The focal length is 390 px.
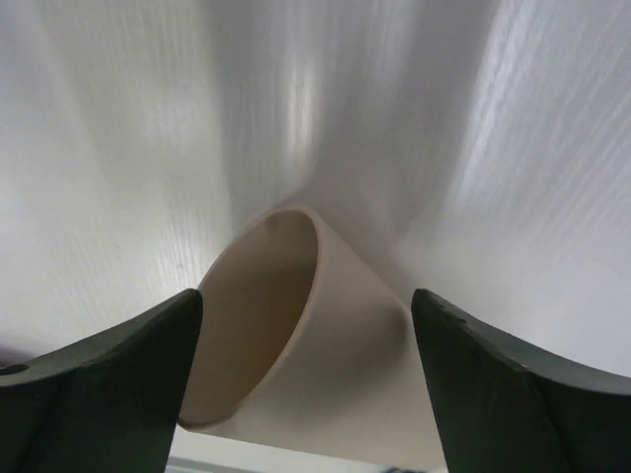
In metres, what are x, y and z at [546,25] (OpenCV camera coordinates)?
(0.065, -0.061, 0.108)

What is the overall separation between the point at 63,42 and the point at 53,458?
125mm

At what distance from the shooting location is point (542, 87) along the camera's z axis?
119 mm

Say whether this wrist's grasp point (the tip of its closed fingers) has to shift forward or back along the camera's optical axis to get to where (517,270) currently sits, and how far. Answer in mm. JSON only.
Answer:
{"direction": "forward", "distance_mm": 23}

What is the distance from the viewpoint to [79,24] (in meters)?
0.121

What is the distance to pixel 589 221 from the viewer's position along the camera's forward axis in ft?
0.492

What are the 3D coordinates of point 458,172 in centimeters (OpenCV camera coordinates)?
(5.3, -2.5, 14.3)

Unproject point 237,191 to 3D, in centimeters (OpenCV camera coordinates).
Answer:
(-3.2, -2.0, 16.0)

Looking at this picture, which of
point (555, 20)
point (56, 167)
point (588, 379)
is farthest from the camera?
point (56, 167)

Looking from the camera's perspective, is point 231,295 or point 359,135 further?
point 231,295

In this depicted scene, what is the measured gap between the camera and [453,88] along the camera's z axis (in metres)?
0.122

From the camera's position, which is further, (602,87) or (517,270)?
(517,270)

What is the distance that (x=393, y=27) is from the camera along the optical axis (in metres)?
0.113

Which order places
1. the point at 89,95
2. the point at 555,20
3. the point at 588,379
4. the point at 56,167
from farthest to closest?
the point at 56,167
the point at 89,95
the point at 555,20
the point at 588,379

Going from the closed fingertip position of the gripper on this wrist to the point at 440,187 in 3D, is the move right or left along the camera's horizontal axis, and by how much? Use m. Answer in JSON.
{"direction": "right", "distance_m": 0.052}

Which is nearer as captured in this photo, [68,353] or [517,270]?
[68,353]

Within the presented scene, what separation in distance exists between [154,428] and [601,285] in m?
0.188

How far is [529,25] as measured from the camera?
0.108 m

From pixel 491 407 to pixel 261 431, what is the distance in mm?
61

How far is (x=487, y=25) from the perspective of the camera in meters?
0.109

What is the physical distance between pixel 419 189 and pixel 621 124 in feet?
0.219

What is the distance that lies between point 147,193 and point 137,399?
0.324 feet

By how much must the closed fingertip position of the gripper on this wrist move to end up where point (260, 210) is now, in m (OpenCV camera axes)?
(-0.020, -0.033, 0.017)

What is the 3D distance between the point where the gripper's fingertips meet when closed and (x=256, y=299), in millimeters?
34

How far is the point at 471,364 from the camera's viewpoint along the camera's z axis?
0.305 ft

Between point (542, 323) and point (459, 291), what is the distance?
50 mm

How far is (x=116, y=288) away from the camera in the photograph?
8.56 inches
